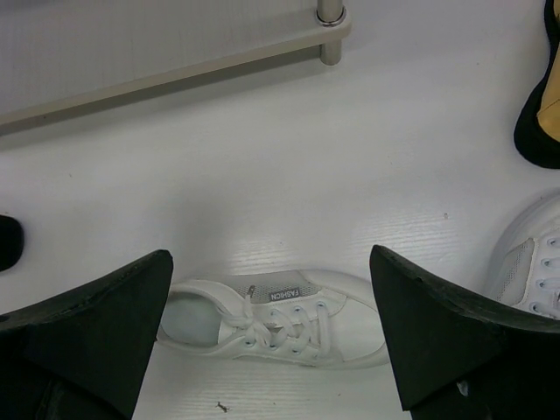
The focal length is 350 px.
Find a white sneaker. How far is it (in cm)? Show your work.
Location: (308, 317)
Edges: (273, 273), (273, 360)
Size in the image = 360 - 273 = 87 px
True size ≈ 7.7 cm
Distance = focal length · true size / size in the image = 350 · 7.7 / 87 = 31.0 cm
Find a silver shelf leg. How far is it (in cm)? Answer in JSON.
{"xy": [331, 12], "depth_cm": 32.8}
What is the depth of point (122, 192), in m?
0.405
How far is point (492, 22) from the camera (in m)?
0.380
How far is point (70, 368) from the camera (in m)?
0.079
